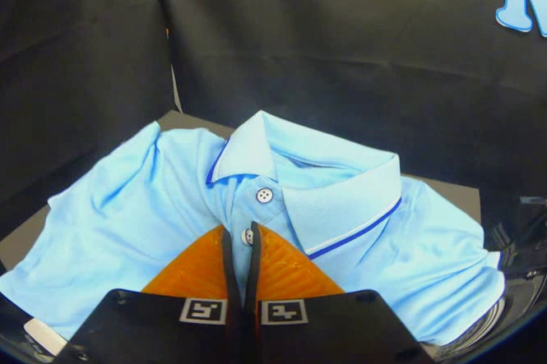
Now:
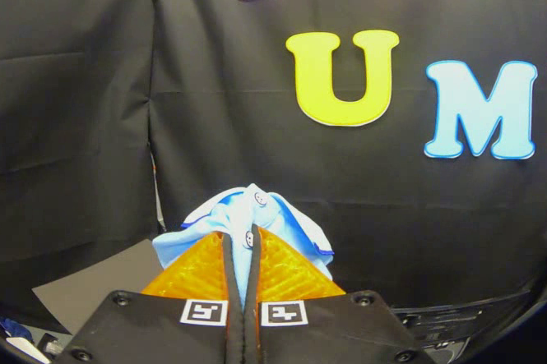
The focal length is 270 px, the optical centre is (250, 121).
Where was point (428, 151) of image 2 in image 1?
[500, 18]
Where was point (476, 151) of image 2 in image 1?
[544, 31]
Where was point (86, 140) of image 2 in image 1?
[79, 8]
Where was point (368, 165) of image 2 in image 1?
[438, 26]
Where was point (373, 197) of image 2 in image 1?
[442, 65]
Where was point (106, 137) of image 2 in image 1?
[105, 1]
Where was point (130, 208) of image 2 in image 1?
[139, 86]
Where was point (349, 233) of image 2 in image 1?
[409, 110]
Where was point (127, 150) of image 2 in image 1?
[134, 15]
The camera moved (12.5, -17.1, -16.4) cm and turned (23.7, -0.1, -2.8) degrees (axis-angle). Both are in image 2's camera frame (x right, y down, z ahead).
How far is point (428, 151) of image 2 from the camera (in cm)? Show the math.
Match in image 1: (500, 18)
Lens distortion: too large to triangulate
Estimated depth ≈ 64.3 cm
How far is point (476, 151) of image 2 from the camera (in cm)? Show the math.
Match in image 1: (544, 31)
Lens distortion: too large to triangulate
Estimated depth ≈ 56.3 cm
